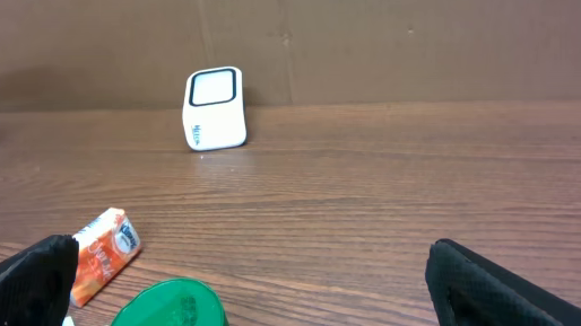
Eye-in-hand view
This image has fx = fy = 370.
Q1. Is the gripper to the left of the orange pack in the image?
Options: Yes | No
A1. No

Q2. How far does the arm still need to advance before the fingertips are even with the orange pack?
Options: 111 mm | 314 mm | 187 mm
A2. 187 mm

